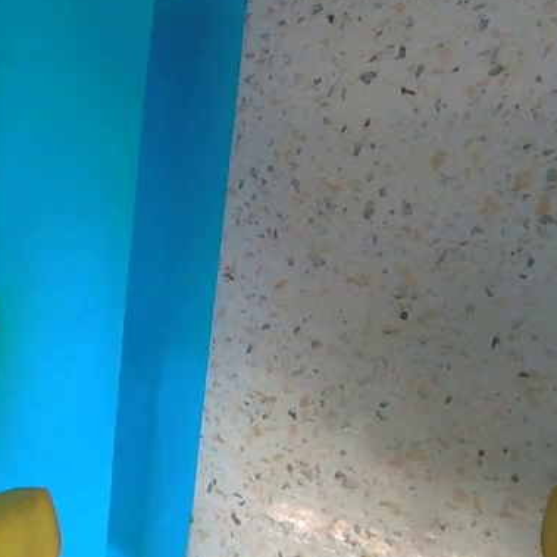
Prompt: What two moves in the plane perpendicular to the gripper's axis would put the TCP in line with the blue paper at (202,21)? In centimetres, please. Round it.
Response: Go 3 cm to the left and 7 cm up.

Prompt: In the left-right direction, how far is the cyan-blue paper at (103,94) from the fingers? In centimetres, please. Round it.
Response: My estimate is 5 cm to the left.

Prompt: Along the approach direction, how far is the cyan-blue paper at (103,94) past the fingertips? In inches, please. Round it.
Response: The cyan-blue paper at (103,94): 4 in.

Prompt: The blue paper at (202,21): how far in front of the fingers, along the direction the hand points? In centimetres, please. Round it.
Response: 13 cm along the approach axis.

